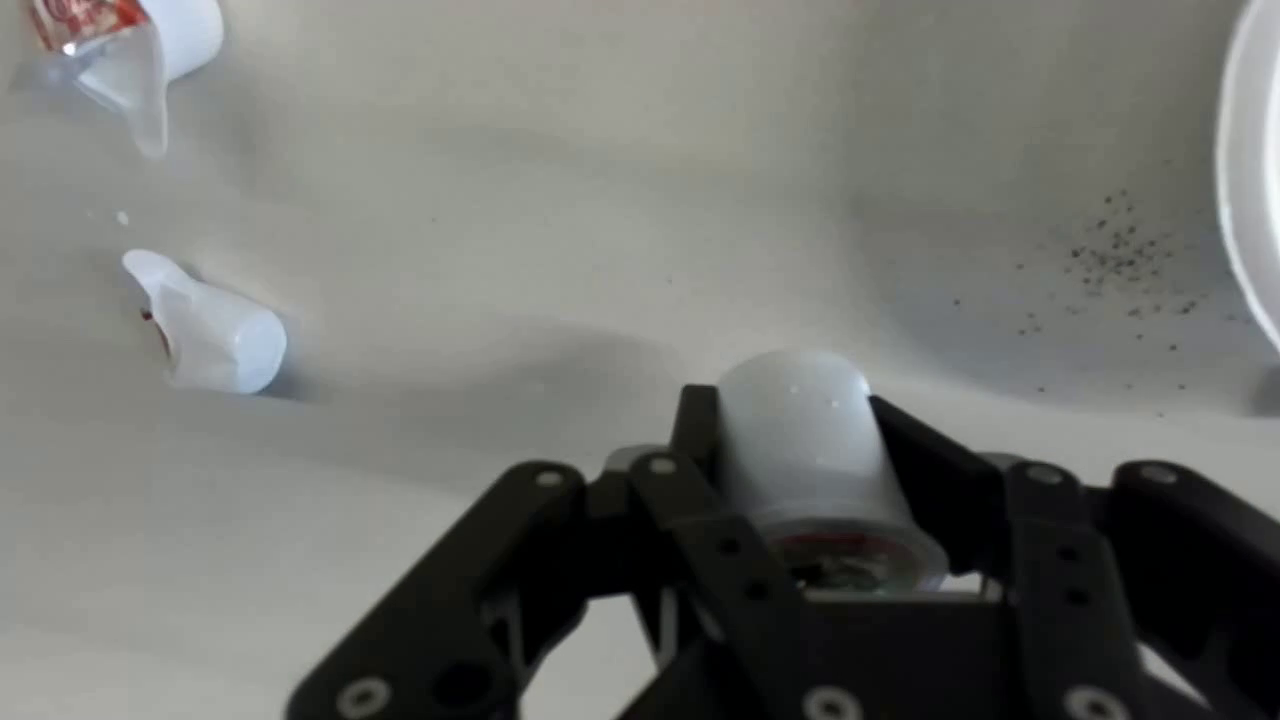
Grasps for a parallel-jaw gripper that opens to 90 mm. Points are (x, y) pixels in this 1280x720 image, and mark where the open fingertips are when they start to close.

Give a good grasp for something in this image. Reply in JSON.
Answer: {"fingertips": [[132, 205], [298, 402]]}

